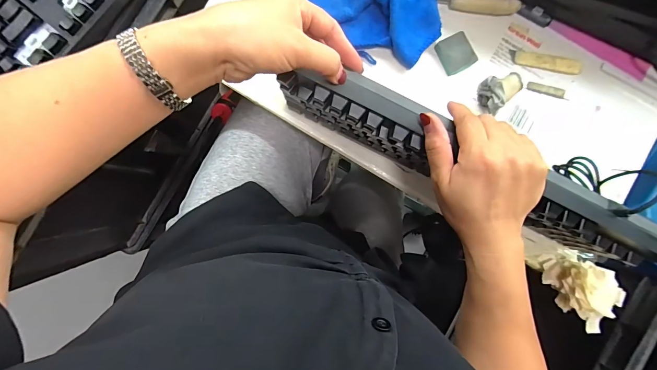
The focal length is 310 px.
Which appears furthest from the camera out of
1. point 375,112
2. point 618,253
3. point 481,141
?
point 618,253

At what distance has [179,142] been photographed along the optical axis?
27.49 inches

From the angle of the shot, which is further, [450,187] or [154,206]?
[154,206]

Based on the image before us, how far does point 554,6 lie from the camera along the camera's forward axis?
42.9 centimetres

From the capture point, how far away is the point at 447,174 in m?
0.28

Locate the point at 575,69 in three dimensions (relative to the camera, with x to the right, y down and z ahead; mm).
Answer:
(347, -163, 439)

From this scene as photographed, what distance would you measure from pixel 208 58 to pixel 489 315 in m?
0.33

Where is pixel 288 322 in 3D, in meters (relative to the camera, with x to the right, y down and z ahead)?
(-0.024, 0.082, 0.188)

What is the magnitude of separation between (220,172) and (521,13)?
1.595 ft

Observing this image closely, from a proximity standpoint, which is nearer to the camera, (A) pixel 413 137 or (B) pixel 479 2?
(A) pixel 413 137

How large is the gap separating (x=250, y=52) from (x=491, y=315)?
0.31 metres

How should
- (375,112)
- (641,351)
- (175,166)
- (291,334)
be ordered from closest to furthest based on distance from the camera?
(291,334), (375,112), (641,351), (175,166)

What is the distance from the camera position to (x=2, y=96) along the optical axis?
19.2 cm

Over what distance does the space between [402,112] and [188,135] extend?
0.56 metres

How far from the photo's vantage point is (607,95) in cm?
45.0

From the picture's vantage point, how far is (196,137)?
2.312ft

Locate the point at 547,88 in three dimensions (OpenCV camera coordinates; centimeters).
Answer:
(30.9, -13.7, 44.1)

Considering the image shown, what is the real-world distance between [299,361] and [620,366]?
46.7cm

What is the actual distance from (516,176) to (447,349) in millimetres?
150

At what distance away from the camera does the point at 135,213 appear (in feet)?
2.30

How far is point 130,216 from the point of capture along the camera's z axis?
2.259 ft

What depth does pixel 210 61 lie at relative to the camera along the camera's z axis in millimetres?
226

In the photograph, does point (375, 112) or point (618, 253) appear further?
point (618, 253)
